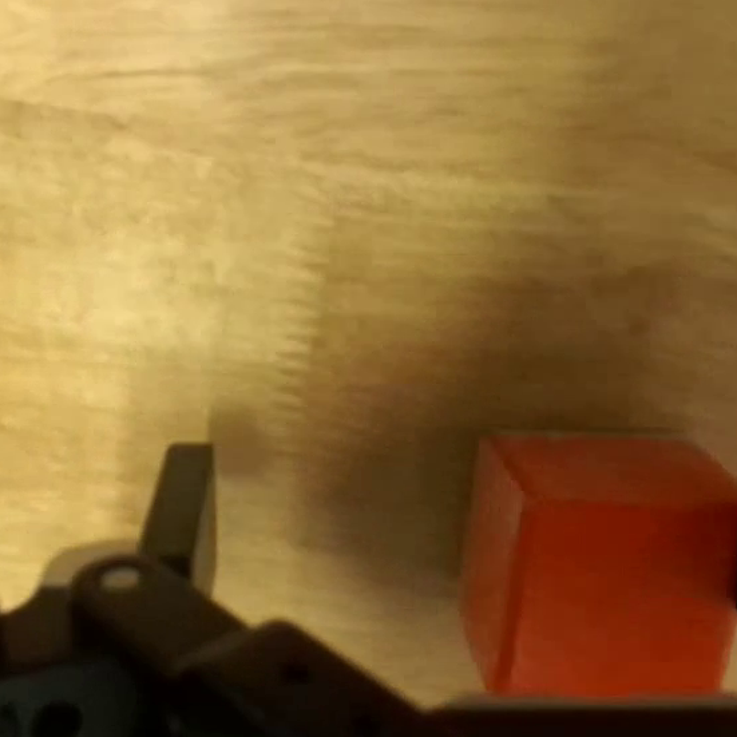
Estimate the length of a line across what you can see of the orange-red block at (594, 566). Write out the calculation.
Actual size: about 4.2 cm
Endpoints: (465, 561), (735, 572)
Size in the image = sqrt((735 - 465)^2 + (572 - 561)^2) = 270 px
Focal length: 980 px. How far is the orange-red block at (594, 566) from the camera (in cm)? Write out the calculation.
Depth = focal length * actual size / size in the image = 980 * 4.2 / 270 = 15.2 cm
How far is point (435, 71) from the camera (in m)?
0.152
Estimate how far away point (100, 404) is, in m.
0.178
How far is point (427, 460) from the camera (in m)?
0.175
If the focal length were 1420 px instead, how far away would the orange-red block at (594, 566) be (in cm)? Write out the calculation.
Depth = focal length * actual size / size in the image = 1420 * 4.2 / 270 = 22.1 cm
